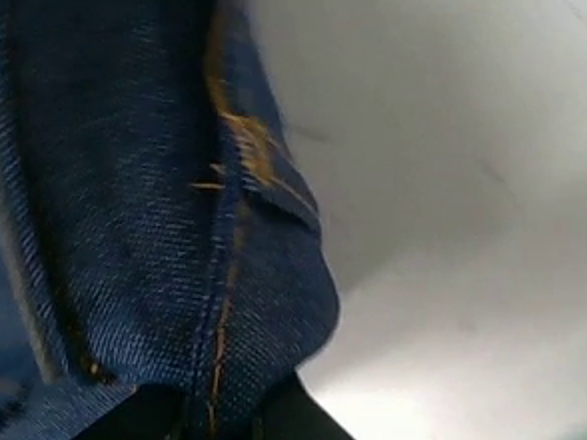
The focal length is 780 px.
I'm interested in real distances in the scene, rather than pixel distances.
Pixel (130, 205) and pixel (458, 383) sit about 15 centimetres from each other.
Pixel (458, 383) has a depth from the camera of 25 centimetres.
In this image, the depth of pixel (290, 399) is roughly 10 centimetres.
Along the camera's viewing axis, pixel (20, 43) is 15 centimetres out.
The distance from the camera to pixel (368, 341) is 25 centimetres.
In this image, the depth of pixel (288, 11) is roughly 22 centimetres.
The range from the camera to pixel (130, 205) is 13 centimetres.
